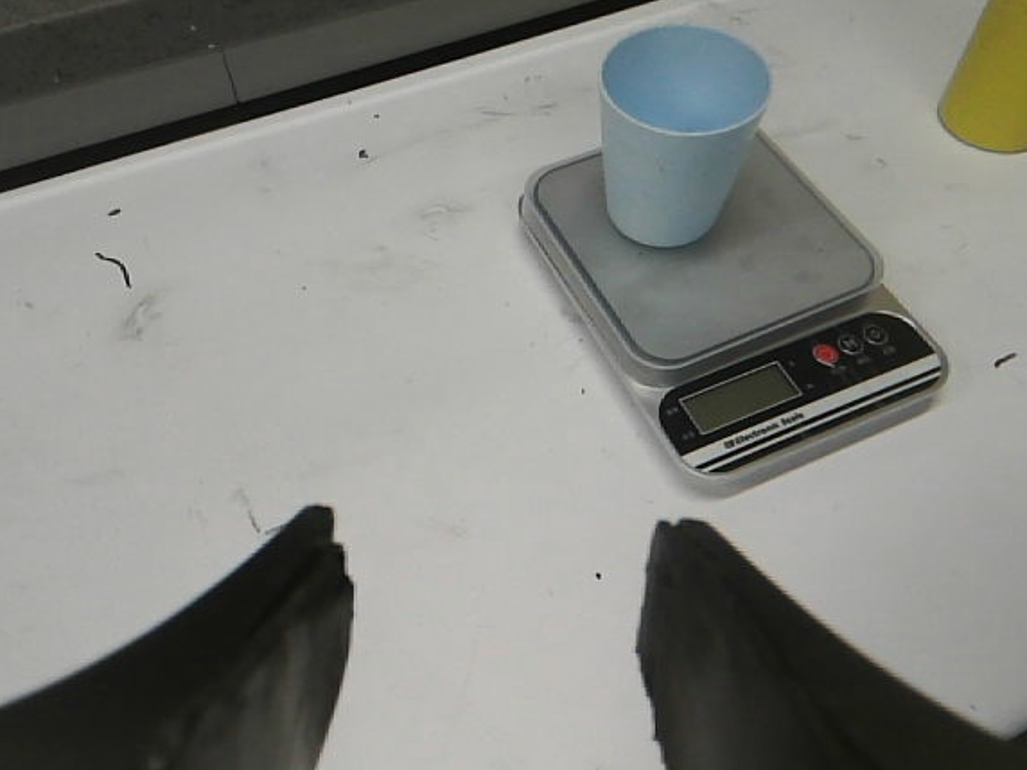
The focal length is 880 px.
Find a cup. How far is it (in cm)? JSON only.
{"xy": [683, 85], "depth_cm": 42.2}
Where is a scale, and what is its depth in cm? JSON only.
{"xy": [758, 341], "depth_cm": 41.9}
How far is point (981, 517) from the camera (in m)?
0.399
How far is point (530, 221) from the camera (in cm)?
46.9
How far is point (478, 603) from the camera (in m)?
0.377
